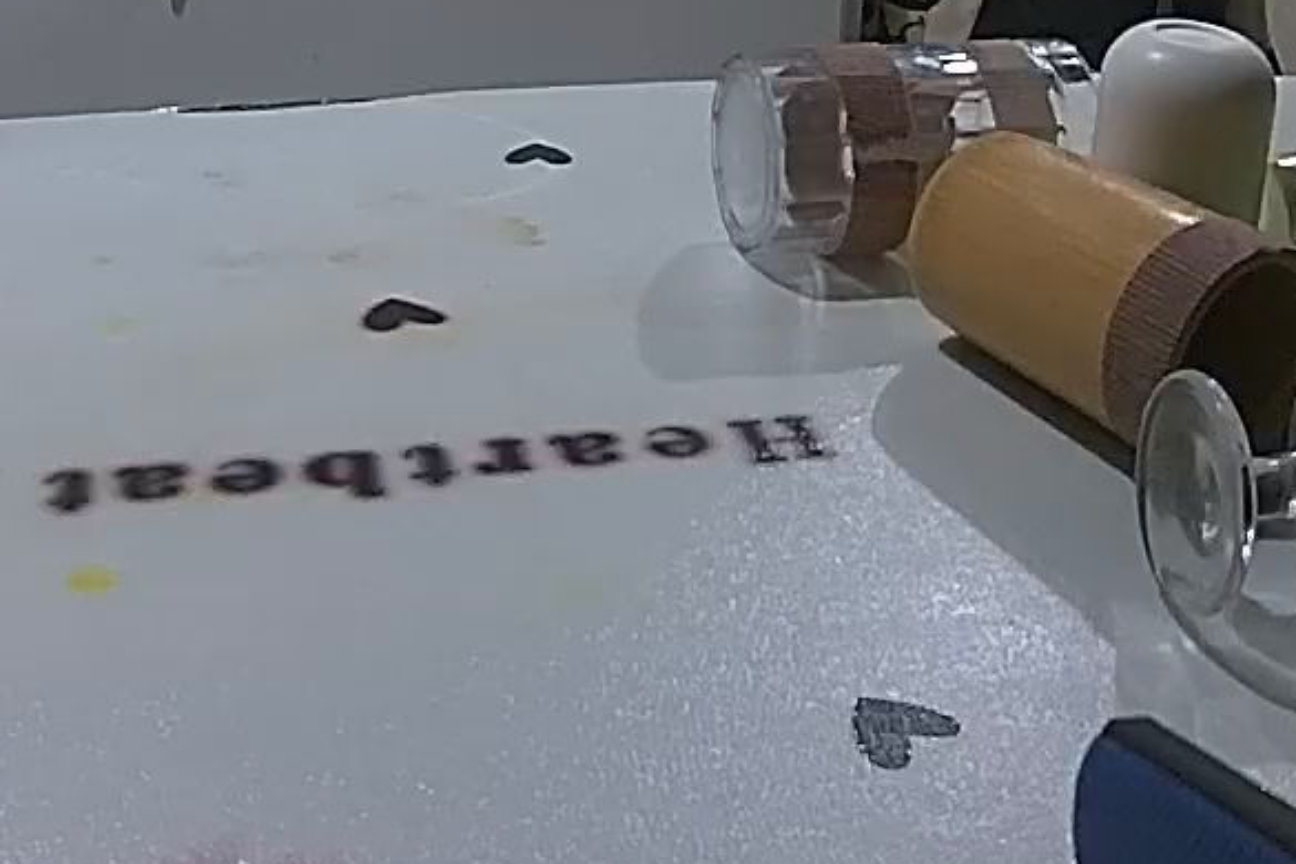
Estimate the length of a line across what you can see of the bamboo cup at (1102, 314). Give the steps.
Actual size ≈ 6.6 cm
Edges: (1063, 411), (1154, 189)
Size in pixels = √((1154 − 1063)² + (411 − 189)²) = 240 px
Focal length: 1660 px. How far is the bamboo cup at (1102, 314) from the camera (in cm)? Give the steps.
Depth = focal length × actual size / size in pixels = 1660 × 6.6 / 240 = 45.6 cm
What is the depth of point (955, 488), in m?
0.426
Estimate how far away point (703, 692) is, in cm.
34.8
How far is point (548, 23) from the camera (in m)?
1.319
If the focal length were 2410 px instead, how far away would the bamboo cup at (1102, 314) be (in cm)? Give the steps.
Depth = focal length × actual size / size in pixels = 2410 × 6.6 / 240 = 66.3 cm
